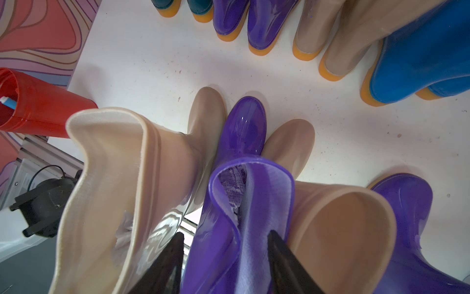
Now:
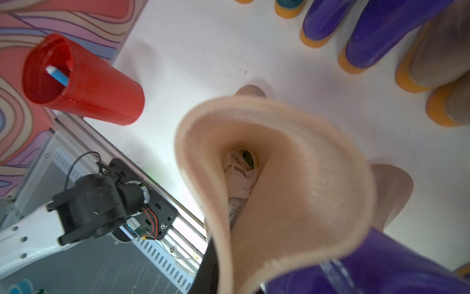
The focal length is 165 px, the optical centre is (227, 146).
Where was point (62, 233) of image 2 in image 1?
[27, 226]
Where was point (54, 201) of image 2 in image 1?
[17, 202]
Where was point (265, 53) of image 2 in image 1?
[192, 53]
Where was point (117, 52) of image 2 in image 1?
[70, 78]
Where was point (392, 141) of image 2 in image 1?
[300, 101]
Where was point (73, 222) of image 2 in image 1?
[36, 217]
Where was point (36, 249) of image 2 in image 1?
[4, 242]
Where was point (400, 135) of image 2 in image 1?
[305, 96]
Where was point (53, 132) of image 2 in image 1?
[20, 161]
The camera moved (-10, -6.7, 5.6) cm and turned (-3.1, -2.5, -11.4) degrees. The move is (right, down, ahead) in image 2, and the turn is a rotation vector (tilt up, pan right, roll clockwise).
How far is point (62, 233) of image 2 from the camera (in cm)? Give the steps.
In image 1: (27, 226)
Lens distortion: small, but non-square pixels can throw off triangulation
Depth: about 21.9 cm
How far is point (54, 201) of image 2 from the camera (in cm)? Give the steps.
In image 1: (17, 202)
Lens distortion: small
Corrected for the turn = (17, 202) rotated by (3.1, 2.5, 11.4) degrees = (31, 151)
Shift in y = 151 - 201 = -50 px
Pixels from centre = 151 - 146 = 5 px
Depth = (focal length * move down - pixels from centre * move ahead) / shift = (165 * (-6.7) - 5 * 5.6) / (-50) = (-1105.5 - 28) / (-50) = -1133.5 / (-50) = 22.7 cm
